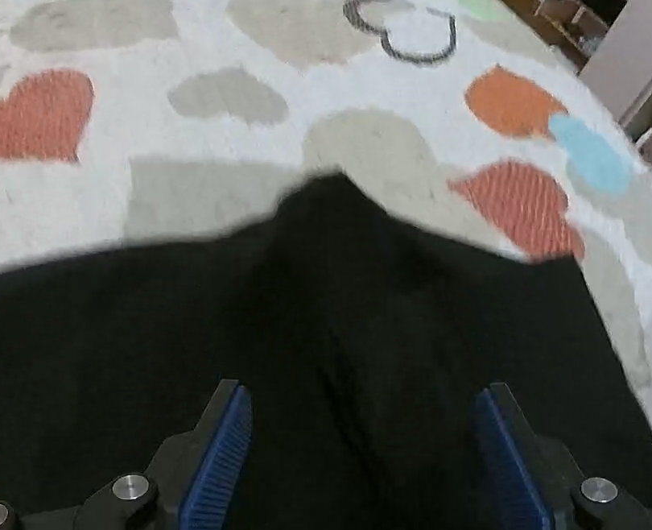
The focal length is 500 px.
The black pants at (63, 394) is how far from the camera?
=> Around 140 mm.
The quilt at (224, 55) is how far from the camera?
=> Around 306 mm.
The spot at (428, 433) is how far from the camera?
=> Around 172 mm.
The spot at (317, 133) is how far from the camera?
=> Around 280 mm.
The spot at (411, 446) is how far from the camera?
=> Around 168 mm.
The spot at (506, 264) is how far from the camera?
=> Around 238 mm.
